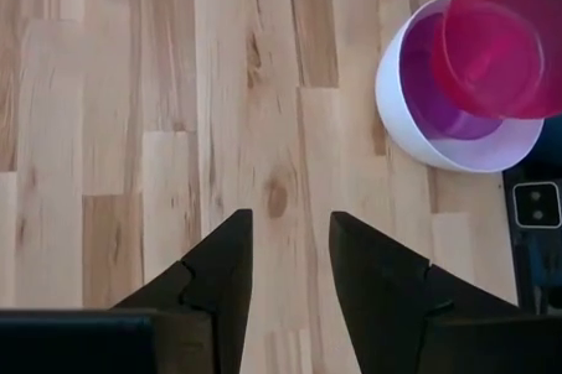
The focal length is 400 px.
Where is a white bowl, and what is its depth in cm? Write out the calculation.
Location: (401, 113)
Opposite edges: (395, 32), (497, 171)
Size in pixels = √((497 - 395)² + (171 - 32)²) = 172 px
Actual size ≈ 14.7 cm
Distance = focal length × actual size / size in pixels = 400 × 14.7 / 172 = 34.2 cm
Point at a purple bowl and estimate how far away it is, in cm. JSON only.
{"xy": [423, 82], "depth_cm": 38.7}
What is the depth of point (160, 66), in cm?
33.0
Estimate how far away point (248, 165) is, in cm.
34.1
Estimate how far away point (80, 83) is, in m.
0.31
